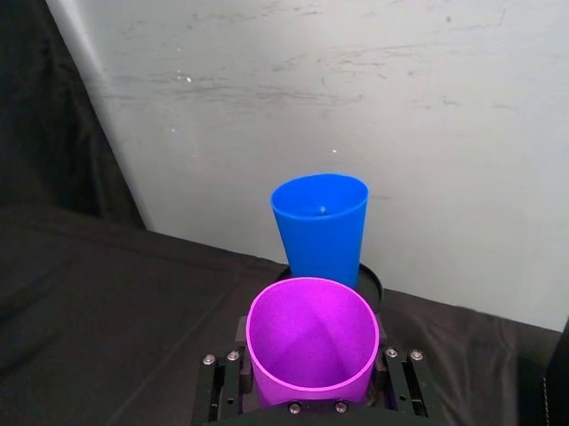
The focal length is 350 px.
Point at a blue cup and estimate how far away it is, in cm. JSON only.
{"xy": [318, 209], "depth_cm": 25.5}
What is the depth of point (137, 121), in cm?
87.7
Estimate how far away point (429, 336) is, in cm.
32.2
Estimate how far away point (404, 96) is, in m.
0.562
